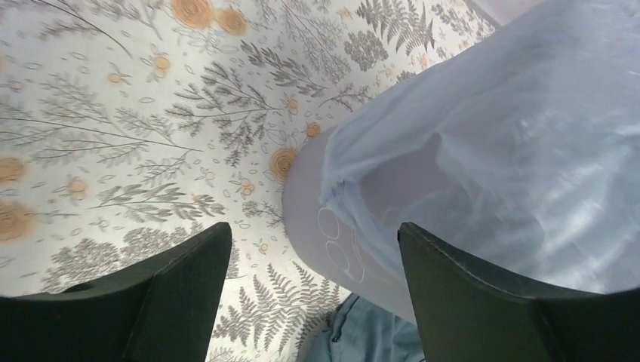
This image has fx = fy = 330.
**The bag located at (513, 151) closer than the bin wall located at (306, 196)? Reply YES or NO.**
YES

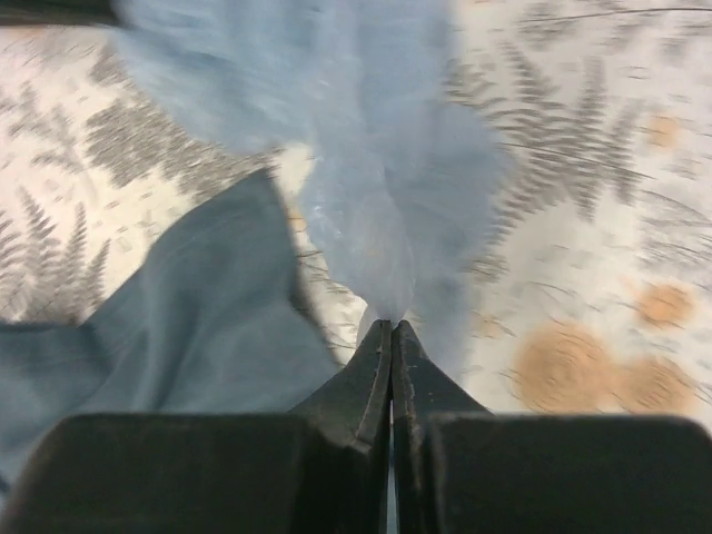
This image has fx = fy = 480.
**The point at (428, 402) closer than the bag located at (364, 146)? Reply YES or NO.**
YES

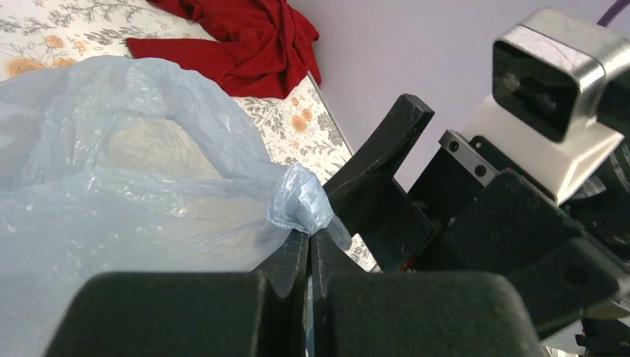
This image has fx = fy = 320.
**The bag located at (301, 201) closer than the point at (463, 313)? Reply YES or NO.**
NO

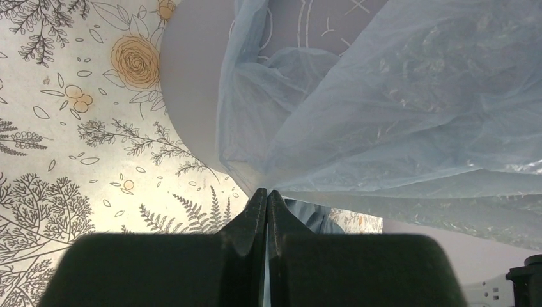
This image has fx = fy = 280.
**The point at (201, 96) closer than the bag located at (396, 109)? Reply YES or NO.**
NO

